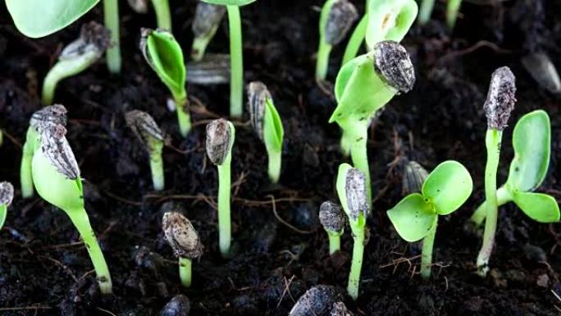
(1) How far is the tiny sprout in soil seen at (223,165) from me, looking through this camera? Round it.
Solution: Close to 0.25m.
(2) Give the true size of the tiny sprout in soil seen at (223,165) along its longest axis. Round it.
Solution: I make the tiny sprout in soil seen at (223,165) about 0.03m.
(3) longest dimension the emerging shoot seen at (493,144)
Round it.
Solution: around 0.04m
